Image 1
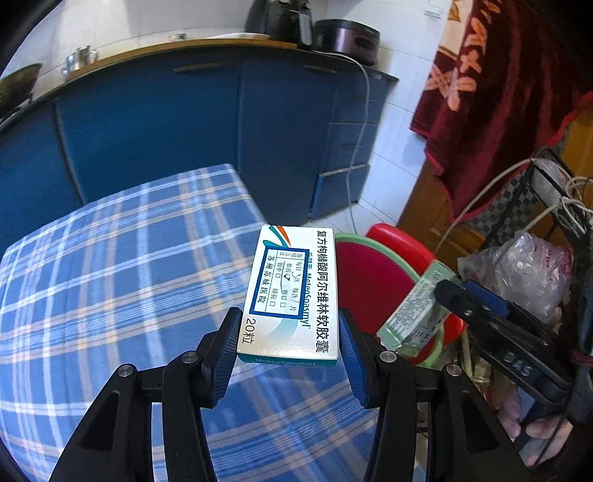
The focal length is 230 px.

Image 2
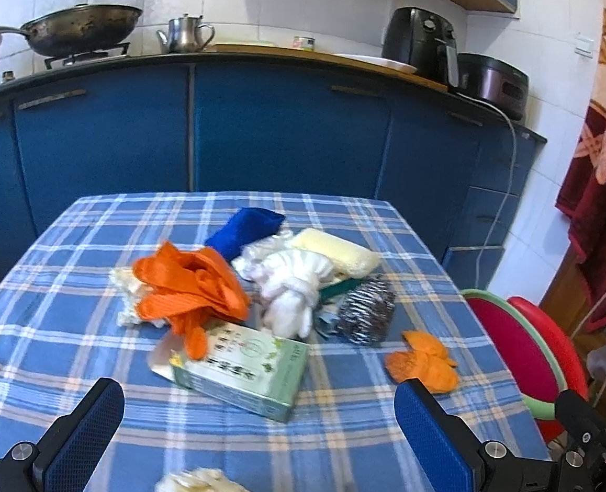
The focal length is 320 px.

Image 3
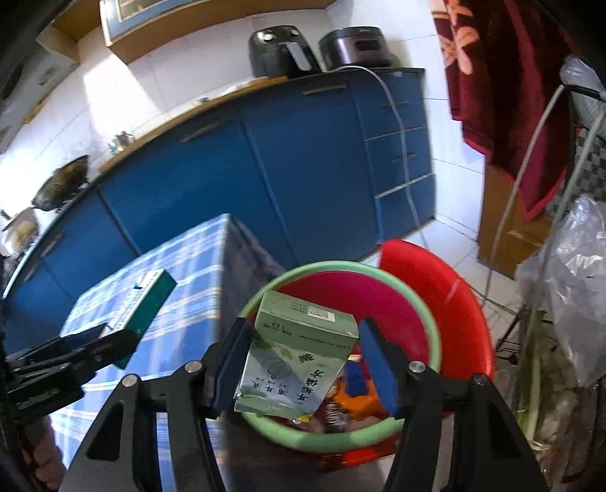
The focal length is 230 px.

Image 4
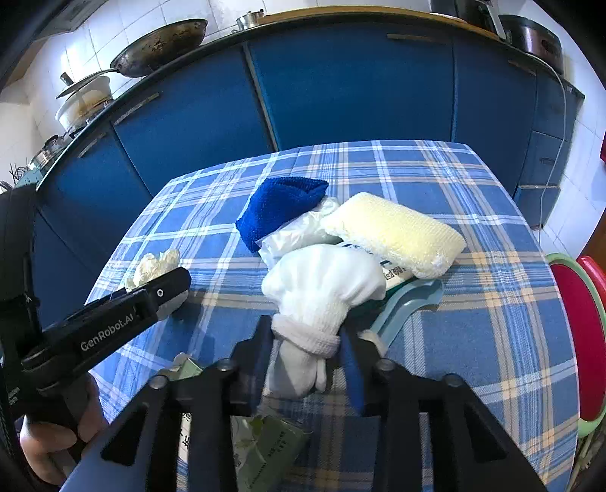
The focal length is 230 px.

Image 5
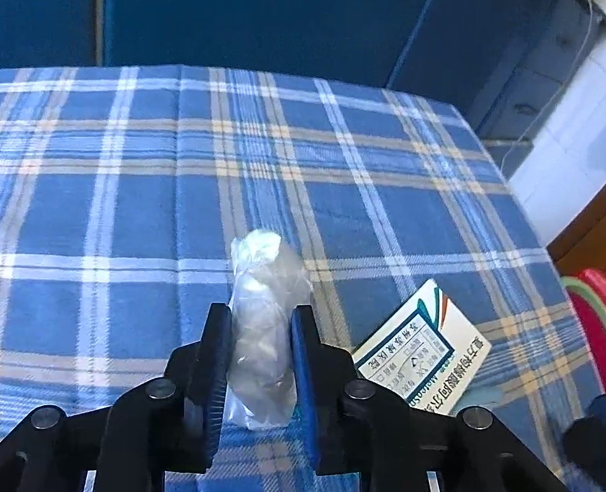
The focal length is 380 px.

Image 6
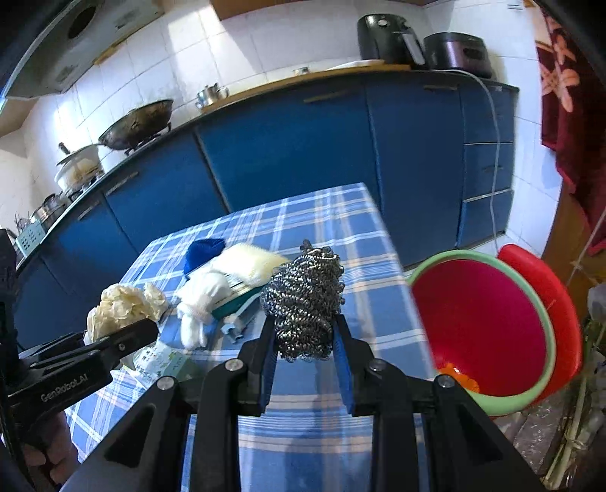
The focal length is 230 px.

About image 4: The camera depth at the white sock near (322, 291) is 10.9 centimeters.
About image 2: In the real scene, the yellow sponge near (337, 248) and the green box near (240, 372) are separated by 16.5 centimeters, point to point.
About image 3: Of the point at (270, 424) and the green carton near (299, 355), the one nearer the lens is the green carton near (299, 355).
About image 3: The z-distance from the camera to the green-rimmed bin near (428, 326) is 23.0 centimeters.
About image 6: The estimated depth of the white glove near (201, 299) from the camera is 21.7 centimeters.
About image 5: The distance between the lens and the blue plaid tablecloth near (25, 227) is 15.1 centimeters.
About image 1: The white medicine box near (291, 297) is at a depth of 11.8 centimeters.
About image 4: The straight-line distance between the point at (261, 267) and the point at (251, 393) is 13.2 centimeters.
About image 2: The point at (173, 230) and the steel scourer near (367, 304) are 26.7 centimeters apart.
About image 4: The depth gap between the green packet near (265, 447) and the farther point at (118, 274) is 15.5 centimeters.
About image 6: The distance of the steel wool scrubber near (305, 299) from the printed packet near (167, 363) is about 17.0 centimeters.
